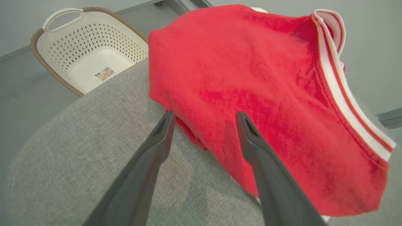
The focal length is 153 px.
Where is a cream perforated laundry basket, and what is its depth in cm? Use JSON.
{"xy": [94, 40], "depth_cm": 49.7}
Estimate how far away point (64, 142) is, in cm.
15.0
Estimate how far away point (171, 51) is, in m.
0.139
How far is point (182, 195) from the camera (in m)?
0.146
